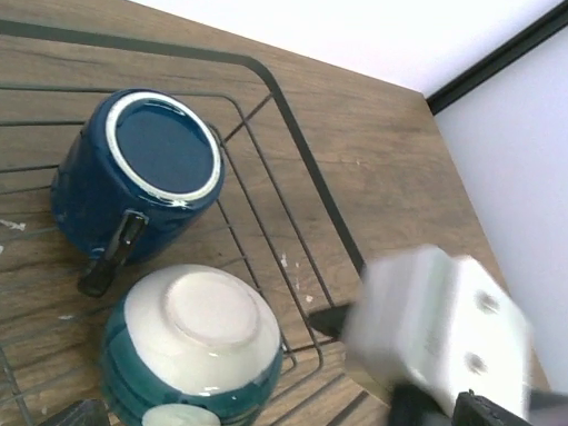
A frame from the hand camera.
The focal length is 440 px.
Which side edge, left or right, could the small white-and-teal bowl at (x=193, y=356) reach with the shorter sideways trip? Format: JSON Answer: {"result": "left"}
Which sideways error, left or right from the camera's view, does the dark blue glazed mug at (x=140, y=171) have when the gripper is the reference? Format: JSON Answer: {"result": "left"}
